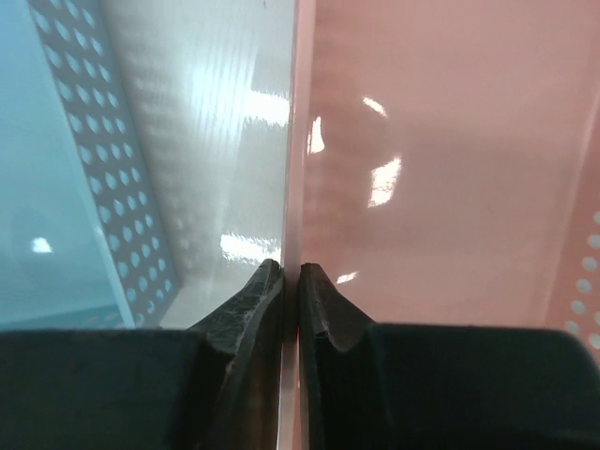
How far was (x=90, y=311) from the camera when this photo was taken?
0.875 feet

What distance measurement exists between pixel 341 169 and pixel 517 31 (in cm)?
12.7

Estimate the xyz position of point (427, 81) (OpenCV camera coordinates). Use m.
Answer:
(0.075, -0.081, 0.211)

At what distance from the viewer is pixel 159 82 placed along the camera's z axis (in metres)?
0.229

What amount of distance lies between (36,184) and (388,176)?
0.766 ft

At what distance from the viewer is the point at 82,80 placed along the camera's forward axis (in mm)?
182

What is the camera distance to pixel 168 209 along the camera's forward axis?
0.249m

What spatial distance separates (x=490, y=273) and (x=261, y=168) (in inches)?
6.57

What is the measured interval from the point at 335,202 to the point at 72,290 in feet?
0.659

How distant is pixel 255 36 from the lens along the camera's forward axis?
222mm

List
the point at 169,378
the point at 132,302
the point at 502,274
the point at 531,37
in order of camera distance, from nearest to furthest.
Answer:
the point at 169,378, the point at 132,302, the point at 531,37, the point at 502,274

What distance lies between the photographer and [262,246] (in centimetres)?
25.4

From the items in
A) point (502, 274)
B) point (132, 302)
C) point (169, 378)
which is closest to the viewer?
point (169, 378)

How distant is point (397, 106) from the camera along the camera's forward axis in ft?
0.697

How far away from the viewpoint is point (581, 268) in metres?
0.230

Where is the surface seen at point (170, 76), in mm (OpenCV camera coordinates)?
(-80, -91, 229)

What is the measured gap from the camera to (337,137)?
0.700 ft

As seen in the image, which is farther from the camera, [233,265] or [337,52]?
[233,265]

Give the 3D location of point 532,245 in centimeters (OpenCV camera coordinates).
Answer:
(15.5, 1.5, 24.0)

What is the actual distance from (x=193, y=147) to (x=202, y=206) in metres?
0.039

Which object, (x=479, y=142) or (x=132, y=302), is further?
(x=479, y=142)

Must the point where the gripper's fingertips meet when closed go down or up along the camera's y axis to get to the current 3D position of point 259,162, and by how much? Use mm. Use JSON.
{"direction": "up", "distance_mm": 57}

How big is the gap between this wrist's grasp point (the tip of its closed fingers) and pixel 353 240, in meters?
0.088

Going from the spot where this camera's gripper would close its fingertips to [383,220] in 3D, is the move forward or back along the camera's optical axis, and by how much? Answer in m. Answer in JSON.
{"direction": "forward", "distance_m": 0.078}

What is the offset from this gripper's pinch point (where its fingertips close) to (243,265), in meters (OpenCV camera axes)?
(-0.036, 0.012, 0.109)

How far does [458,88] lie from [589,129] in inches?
3.49
